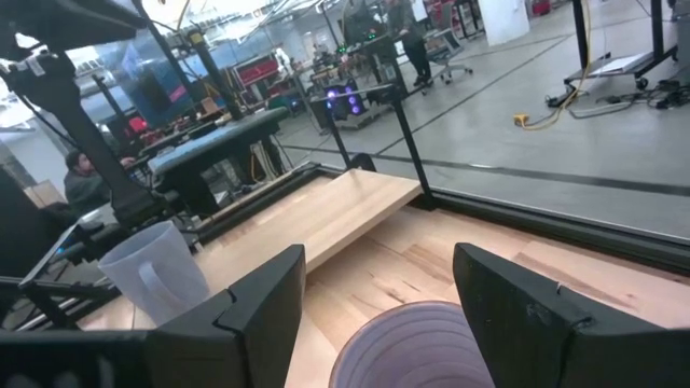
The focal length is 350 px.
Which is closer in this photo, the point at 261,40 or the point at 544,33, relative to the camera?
the point at 261,40

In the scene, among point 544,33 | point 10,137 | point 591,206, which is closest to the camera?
point 591,206

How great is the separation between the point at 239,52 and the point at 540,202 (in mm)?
3814

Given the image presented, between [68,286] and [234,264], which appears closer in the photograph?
[234,264]

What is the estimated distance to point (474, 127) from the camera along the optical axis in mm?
3105

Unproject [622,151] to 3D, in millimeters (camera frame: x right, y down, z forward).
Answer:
(1535, -244, 1919)

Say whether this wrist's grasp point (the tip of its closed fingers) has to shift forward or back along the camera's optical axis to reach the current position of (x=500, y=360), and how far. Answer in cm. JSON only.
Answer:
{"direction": "back", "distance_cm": 2.9}

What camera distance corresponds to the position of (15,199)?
11.053 feet

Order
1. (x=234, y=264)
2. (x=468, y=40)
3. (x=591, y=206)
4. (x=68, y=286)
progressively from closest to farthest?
(x=234, y=264) → (x=68, y=286) → (x=591, y=206) → (x=468, y=40)

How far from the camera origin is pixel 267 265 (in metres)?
0.088

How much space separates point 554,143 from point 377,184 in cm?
224.1

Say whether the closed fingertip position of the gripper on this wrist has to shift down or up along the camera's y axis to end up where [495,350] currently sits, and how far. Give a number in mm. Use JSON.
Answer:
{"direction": "down", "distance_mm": 19}

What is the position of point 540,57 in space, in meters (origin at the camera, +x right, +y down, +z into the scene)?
(2.293, -1.623, 4.082)

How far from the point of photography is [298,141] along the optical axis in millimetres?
4972

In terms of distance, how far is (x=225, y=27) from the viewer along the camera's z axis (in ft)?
13.529

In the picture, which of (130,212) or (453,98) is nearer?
(130,212)

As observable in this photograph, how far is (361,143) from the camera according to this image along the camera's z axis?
394.0 centimetres

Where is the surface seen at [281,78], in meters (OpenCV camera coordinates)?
(-0.826, -1.512, 4.500)

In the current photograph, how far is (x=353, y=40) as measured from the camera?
167.86 inches

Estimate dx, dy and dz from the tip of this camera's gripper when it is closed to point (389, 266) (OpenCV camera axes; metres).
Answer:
(0.040, 0.065, 0.299)

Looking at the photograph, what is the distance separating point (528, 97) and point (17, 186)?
4976 millimetres

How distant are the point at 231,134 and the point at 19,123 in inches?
147.22

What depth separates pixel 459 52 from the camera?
5140 mm

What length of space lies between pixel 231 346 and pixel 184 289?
0.392 meters

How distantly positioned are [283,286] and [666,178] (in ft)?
6.999

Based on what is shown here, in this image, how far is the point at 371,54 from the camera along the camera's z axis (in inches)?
166.64

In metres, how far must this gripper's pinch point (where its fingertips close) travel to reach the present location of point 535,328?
0.050
